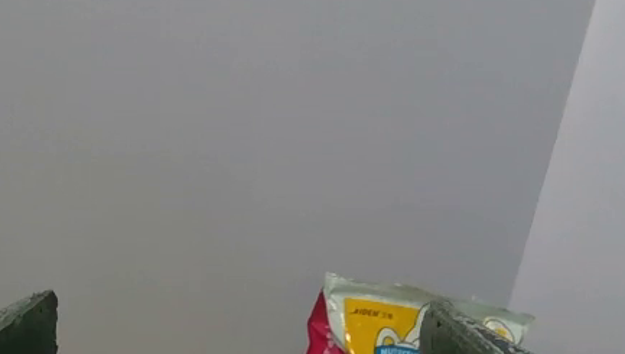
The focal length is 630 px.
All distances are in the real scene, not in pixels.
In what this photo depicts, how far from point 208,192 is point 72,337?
0.882 feet

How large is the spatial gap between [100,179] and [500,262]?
72.8 centimetres

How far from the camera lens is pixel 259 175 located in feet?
2.825

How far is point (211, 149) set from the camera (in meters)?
0.817

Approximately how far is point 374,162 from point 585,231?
38.4 centimetres

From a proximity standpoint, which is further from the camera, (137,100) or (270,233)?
(270,233)

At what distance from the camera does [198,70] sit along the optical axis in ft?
2.543

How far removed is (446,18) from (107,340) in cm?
65.6

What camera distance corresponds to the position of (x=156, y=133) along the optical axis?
0.776m

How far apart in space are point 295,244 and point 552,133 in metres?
0.490

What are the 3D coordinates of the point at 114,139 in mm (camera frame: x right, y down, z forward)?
(-243, -46, 754)

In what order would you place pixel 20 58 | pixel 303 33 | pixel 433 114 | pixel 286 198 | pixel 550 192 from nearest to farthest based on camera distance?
pixel 20 58 → pixel 303 33 → pixel 286 198 → pixel 433 114 → pixel 550 192

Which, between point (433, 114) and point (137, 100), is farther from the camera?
point (433, 114)

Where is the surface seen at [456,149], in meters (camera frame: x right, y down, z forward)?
(0.224, -0.041, 1.008)

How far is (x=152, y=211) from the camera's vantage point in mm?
805

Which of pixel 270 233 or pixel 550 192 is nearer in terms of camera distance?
pixel 270 233

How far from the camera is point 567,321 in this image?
1075 mm

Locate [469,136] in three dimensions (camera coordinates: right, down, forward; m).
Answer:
(0.245, -0.061, 1.011)

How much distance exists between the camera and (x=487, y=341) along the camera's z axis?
0.112 meters

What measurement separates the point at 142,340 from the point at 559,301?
70.7cm

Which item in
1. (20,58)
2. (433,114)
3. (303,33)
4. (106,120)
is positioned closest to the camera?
(20,58)

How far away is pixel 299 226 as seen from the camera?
0.919m

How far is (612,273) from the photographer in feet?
3.288
